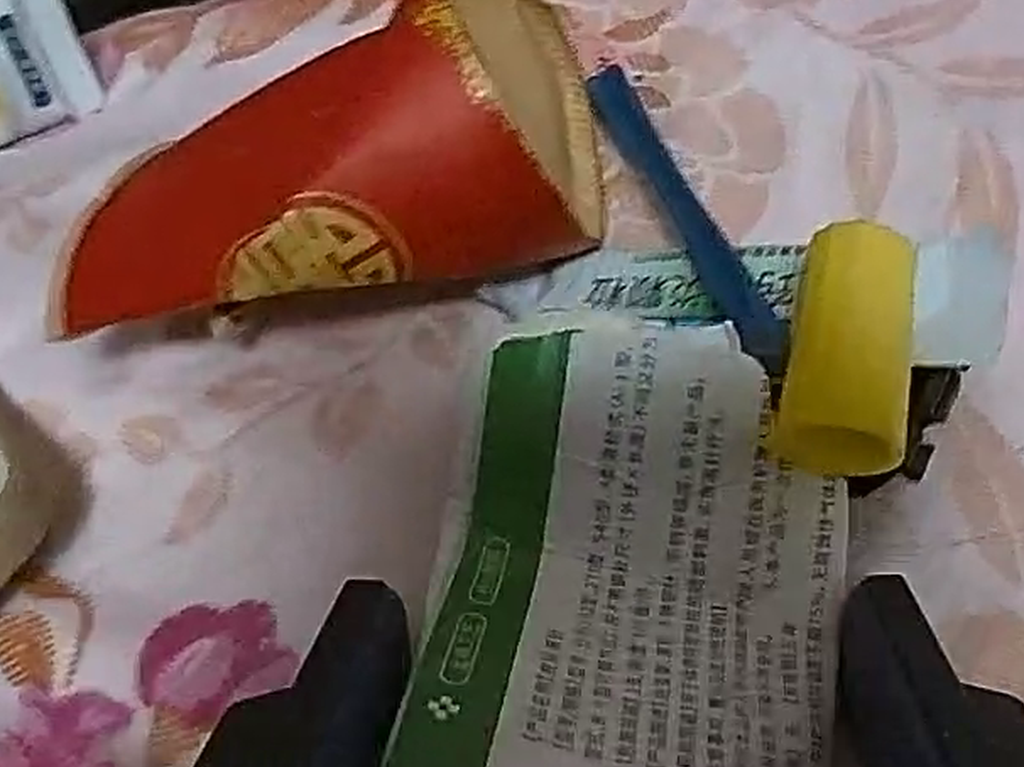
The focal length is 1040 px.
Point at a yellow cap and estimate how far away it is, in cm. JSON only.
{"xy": [857, 288], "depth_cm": 12.4}
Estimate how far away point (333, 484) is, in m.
0.141
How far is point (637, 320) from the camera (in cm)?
14.2
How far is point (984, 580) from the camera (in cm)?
11.5
